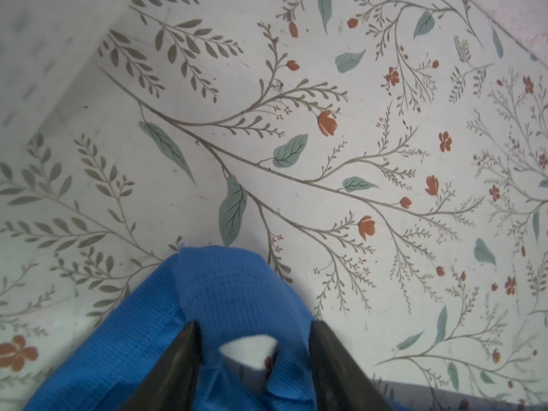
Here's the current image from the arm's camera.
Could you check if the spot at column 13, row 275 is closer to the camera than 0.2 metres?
yes
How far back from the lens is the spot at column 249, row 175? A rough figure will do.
0.14 metres
